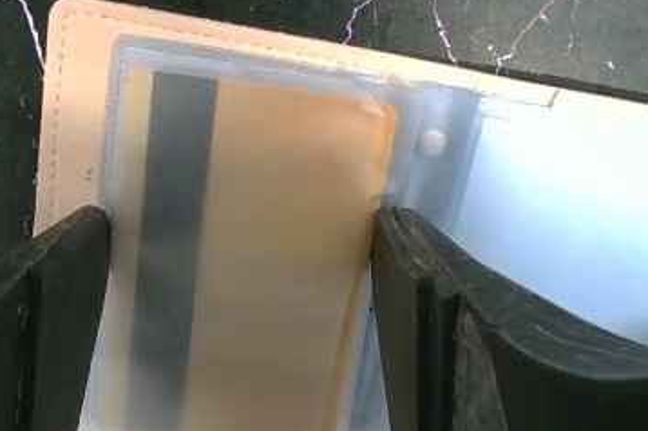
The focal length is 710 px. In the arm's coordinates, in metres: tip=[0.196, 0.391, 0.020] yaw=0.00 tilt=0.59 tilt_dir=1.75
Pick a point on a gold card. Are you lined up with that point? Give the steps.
Gold card: at (263, 299)
Where the gripper would land: (241, 220)
Gap right in the picture ≈ 0.005 m
Gap up in the picture ≈ -0.018 m
Picture right, in the arm's axes = (cos(yaw), sin(yaw)) = (cos(0.00), sin(0.00)) = (1.000, 0.000)
Picture up, in the arm's axes = (-sin(yaw), cos(yaw)) = (0.000, 1.000)
Move = gap right × picture right + gap up × picture up = 0.005 × (1.000, 0.000) + (-0.018) × (0.000, 1.000) = (0.005, -0.018) m
Goal = tip + move = (0.196, 0.391) + (0.005, -0.018) = (0.201, 0.373) m
Distance to move = √(0.005² + (-0.018)²) = 0.019 m
Lined up (within 0.02 m)? 0.019 < 0.02, so yes
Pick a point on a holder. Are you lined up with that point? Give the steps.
Holder: at (641, 216)
Where the gripper would land: (241, 220)
Gap right in the picture ≈ 0.082 m
Gap up in the picture ≈ 0.004 m
Picture right, in the arm's axes = (cos(yaw), sin(yaw)) = (cos(0.00), sin(0.00)) = (1.000, 0.000)
Picture up, in the arm's axes = (-sin(yaw), cos(yaw)) = (0.000, 1.000)
Move = gap right × picture right + gap up × picture up = 0.082 × (1.000, 0.000) + 0.004 × (0.000, 1.000) = (0.082, 0.004) m
Goal = tip + move = (0.196, 0.391) + (0.082, 0.004) = (0.278, 0.395) m
Distance to move = √(0.082² + 0.004²) = 0.082 m
Lined up (within 0.02 m)? 0.082 ≥ 0.02, so no
